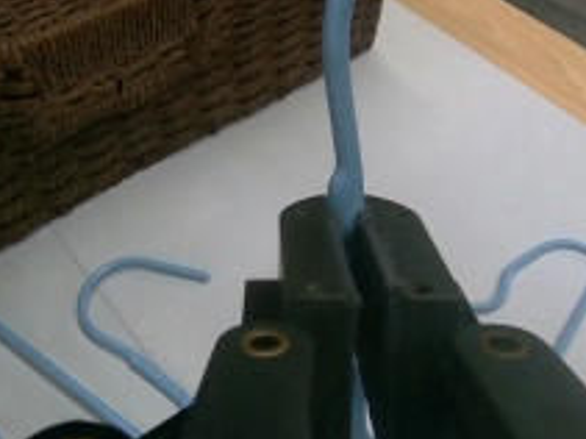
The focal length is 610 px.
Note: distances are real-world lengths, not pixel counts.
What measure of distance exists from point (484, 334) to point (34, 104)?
232 millimetres

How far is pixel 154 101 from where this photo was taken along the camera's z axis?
1.030ft

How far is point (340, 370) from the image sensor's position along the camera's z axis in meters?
0.079

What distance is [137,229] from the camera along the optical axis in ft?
1.047

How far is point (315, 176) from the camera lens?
348 mm

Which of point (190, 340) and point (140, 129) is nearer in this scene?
point (190, 340)

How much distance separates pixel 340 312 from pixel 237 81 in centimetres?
28.6

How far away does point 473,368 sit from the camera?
67mm

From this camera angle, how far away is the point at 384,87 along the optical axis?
0.395m

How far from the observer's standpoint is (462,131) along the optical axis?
37.5cm

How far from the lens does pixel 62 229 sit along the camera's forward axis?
0.316m

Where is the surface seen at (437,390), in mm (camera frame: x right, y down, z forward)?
(19, 22, 78)

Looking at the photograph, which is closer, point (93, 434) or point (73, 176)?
point (93, 434)

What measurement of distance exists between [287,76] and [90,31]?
145 millimetres

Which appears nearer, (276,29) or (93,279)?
(93,279)

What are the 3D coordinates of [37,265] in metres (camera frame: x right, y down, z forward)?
(-0.129, 0.023, 0.303)

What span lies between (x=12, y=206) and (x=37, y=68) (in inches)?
3.21
